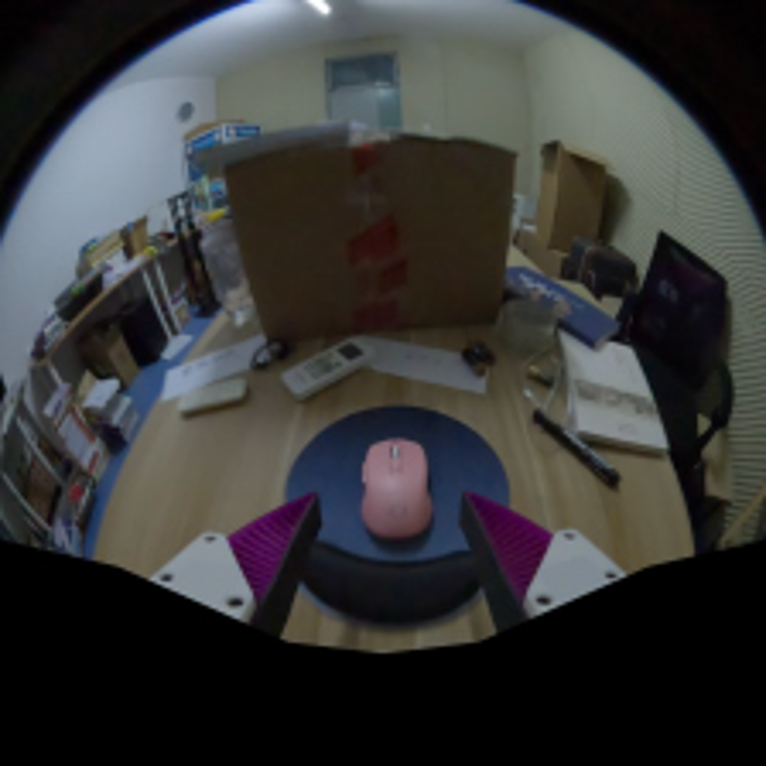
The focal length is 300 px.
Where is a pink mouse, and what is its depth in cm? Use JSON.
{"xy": [398, 504], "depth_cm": 23.7}
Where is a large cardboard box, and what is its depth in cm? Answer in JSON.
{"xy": [340, 234], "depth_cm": 37.9}
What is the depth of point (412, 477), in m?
0.259
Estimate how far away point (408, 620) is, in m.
0.181
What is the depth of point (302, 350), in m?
0.480
